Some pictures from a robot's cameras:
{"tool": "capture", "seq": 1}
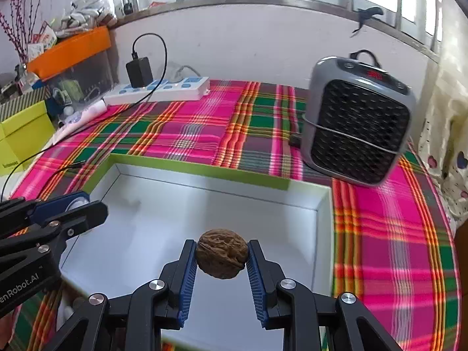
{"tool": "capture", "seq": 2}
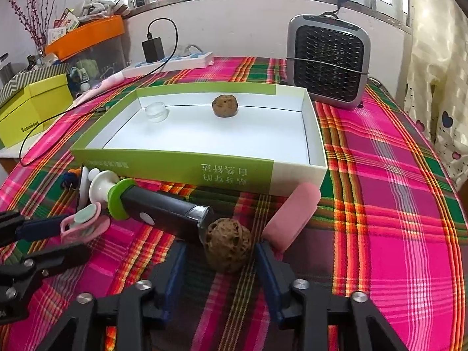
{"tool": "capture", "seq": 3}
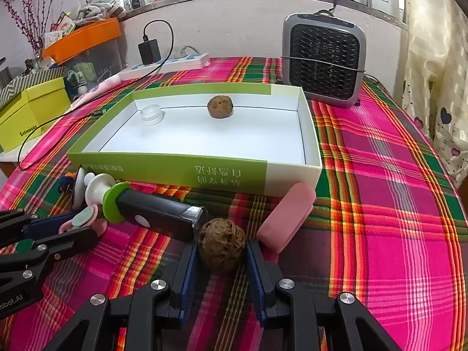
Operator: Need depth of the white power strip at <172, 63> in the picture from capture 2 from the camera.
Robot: In camera coordinates, the white power strip at <172, 63> in the picture from capture 2 has a depth of 40 centimetres.
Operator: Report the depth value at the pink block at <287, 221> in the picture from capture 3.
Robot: The camera sees the pink block at <287, 221> in the picture from capture 3 at a depth of 11 centimetres.
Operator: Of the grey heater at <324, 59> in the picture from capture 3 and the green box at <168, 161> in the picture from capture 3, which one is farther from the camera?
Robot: When the green box at <168, 161> in the picture from capture 3 and the grey heater at <324, 59> in the picture from capture 3 are compared by camera distance, the farther is the grey heater.
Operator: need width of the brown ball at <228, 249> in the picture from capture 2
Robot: The width of the brown ball at <228, 249> in the picture from capture 2 is 3 centimetres.
